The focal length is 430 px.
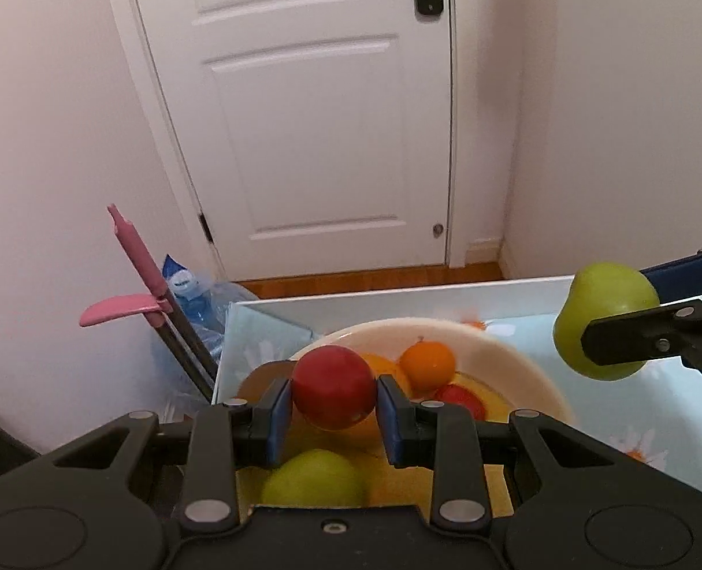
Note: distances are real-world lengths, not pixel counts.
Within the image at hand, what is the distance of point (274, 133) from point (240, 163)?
13.8cm

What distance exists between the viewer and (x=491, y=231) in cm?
136.6

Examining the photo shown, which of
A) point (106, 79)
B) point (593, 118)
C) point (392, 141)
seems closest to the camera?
point (593, 118)

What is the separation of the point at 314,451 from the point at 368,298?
0.122m

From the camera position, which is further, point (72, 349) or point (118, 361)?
point (118, 361)

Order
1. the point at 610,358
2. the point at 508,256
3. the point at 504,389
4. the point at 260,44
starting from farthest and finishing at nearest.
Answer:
the point at 508,256 → the point at 260,44 → the point at 504,389 → the point at 610,358

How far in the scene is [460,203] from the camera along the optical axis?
1282 millimetres

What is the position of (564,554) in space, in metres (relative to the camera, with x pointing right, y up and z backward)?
(0.031, -0.038, -0.047)

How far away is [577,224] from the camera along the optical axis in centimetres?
83.9

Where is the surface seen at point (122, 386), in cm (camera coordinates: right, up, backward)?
(-51.4, -22.9, -85.7)

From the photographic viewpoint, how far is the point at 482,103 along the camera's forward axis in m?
1.047

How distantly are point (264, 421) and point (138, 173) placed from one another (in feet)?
3.545

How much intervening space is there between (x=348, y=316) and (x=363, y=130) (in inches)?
36.04

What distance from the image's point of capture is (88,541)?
0.149 ft

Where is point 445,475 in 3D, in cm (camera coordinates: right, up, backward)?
(1.7, -3.5, -7.2)

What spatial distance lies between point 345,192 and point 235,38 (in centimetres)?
54.3

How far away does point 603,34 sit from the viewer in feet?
1.865

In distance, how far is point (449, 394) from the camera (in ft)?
0.799

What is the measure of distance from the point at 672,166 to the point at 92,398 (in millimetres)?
1097

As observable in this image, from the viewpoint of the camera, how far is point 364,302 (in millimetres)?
299

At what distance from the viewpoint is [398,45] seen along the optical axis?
3.089ft

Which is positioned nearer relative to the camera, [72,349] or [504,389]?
[504,389]
